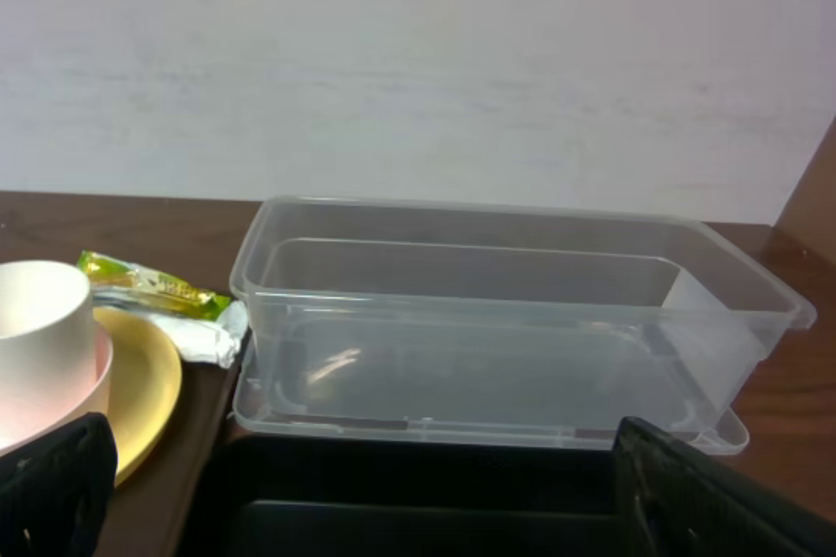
If someone looks at a mirrored copy of this photo, which side, left or right, should they search for the yellow plate at column 146, row 386?
right
Does the right half of the photo contain less or more of the white cup than the left half?
less
To get the white cup centred in the shot as soon as possible, should the camera turn right or left?
left
